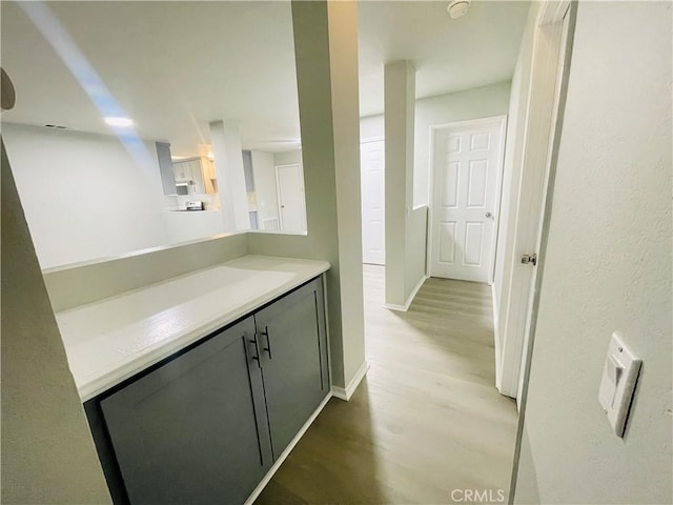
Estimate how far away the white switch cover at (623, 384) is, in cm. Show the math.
Edges: (614, 332), (622, 438)
True size ≈ 15.0 cm
Size in pixels = √((622 - 614)² + (438 - 332)²) = 106 px
Focal length ≈ 280 px
Depth = focal length × true size / size in pixels = 280 × 15.0 / 106 = 39.6 cm
